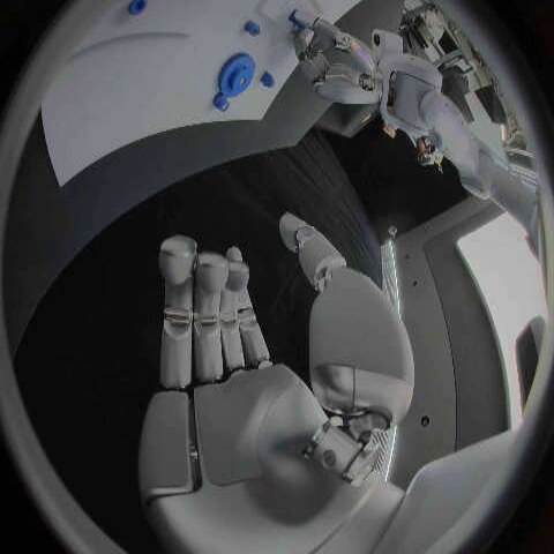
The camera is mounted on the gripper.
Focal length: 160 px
**Question:** For my depth test, please say which of pixel (x=182, y=128) and pixel (x=396, y=200) is the farther object.
**Answer:** pixel (x=396, y=200)

**Question:** For my depth test, please say which of pixel (x=196, y=115) and pixel (x=377, y=197) is the farther object.
**Answer:** pixel (x=377, y=197)

**Question:** For my depth test, please say which of pixel (x=189, y=112) and pixel (x=387, y=218) is the farther object.
**Answer:** pixel (x=387, y=218)

**Question:** Pixel (x=271, y=112) — depth, in inches?
**Answer:** 12.1 inches

**Question:** How far from pixel (x=271, y=112) is pixel (x=182, y=128), in inches?
**Answer:** 9.5 inches

**Question:** what's the real distance pixel (x=189, y=112) to pixel (x=387, y=218)
Answer in inches.
**Answer:** 124.6 inches

